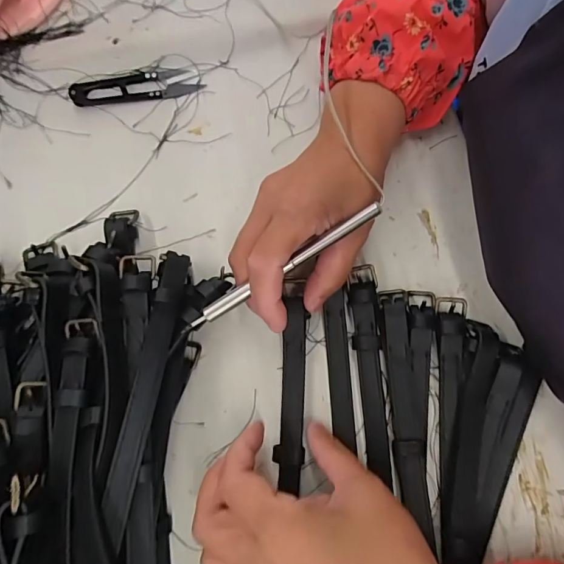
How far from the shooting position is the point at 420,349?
29.0 centimetres

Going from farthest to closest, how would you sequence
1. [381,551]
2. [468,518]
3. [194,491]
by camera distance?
[194,491] > [468,518] > [381,551]

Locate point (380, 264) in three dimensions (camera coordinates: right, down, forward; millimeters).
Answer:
(75, -14, 310)

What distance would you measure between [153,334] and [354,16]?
25.1cm

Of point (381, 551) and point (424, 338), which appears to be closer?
point (381, 551)

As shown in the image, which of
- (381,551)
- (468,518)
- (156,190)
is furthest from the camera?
(156,190)

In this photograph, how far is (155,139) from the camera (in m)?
0.343

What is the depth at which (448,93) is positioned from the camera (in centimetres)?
29.5

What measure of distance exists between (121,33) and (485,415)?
1.310ft

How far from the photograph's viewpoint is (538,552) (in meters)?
0.263

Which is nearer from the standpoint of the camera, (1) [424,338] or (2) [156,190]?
(1) [424,338]

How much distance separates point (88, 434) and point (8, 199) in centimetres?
19.5

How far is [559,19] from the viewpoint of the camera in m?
0.179

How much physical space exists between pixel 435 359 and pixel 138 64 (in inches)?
12.74

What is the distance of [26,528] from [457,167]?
0.349 m

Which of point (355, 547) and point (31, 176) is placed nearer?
point (355, 547)

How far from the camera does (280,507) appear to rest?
0.216 metres

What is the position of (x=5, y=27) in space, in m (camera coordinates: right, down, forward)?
(-0.217, -0.204, 0.353)

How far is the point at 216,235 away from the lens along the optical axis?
0.327 m

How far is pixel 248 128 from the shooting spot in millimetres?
338

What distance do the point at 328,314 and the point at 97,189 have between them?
0.655 feet

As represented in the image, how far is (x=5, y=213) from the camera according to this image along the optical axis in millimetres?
338

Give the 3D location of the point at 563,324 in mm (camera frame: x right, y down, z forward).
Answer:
(152, 23, 214)
